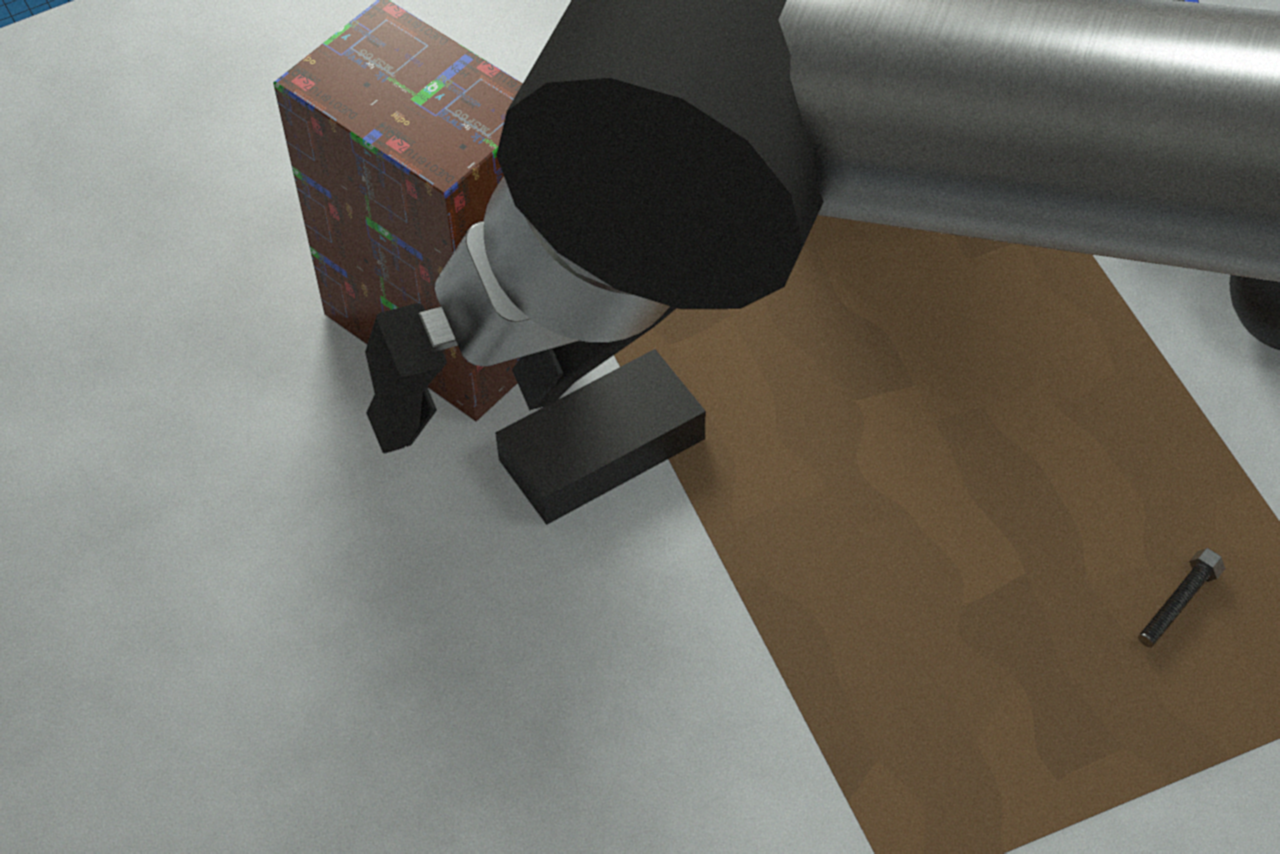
Next: the box at pixel (x=395, y=172) or the spot at pixel (x=1107, y=163), which is closer to the camera? -> The spot at pixel (x=1107, y=163) is in front.
How far away does the spot at pixel (x=290, y=190) sit from the point where this was shot? (in metres) -> About 1.122 m from the camera.
Say the depth of the bolt at pixel (x=1199, y=574). (in metres) -> About 0.971 m.
How far does the camera sit from the block at pixel (x=601, y=436)? (in metres) -> The depth is 1.003 m.
Has the spot at pixel (x=1085, y=742) got more than 0.4 m of space between it and the camera? (Y/N) -> Y
Could you tell me how far apart the block at pixel (x=601, y=436) and the spot at pixel (x=1042, y=454) really are? (in metres) -> I'd say 0.203 m.
